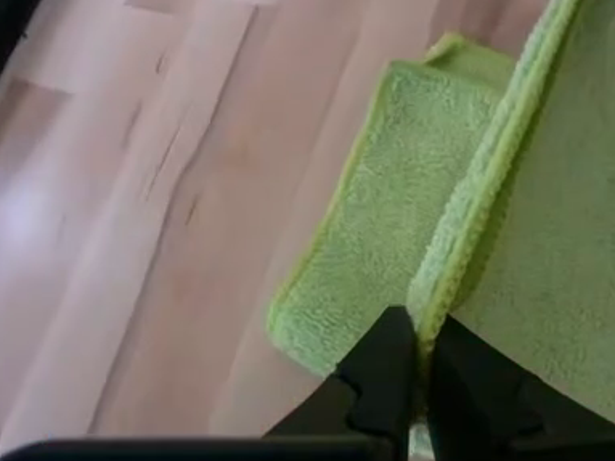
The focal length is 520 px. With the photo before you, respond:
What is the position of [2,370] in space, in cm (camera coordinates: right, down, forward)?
(-13.5, 6.2, 24.6)

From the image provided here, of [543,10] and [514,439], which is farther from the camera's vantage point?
[543,10]

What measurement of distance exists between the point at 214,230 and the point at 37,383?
0.333ft

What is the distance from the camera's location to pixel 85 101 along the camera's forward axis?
27.6 centimetres

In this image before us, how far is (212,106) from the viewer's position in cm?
25.4

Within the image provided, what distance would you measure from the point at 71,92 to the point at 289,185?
13.3 centimetres

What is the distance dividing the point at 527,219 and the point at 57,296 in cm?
20.6

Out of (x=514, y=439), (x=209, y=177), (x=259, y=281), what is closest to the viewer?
(x=514, y=439)

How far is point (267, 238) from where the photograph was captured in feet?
0.743

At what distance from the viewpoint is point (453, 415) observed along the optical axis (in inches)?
2.90

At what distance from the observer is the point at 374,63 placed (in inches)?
9.27

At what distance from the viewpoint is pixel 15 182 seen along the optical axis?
27.4 centimetres

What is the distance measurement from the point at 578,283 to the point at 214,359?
14.4 centimetres

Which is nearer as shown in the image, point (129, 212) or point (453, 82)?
point (453, 82)

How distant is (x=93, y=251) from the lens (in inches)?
9.82

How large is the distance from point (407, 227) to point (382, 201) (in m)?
0.014

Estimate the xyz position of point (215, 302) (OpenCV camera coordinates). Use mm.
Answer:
(-38, 31, 225)

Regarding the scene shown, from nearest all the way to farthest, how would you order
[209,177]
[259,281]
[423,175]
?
[423,175] → [259,281] → [209,177]

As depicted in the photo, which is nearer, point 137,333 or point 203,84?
point 137,333

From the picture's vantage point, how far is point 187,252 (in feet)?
0.772

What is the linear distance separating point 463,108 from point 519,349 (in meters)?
0.096

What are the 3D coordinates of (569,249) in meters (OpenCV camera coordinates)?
(0.090, 0.007, 0.169)

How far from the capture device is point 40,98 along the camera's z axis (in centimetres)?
28.5
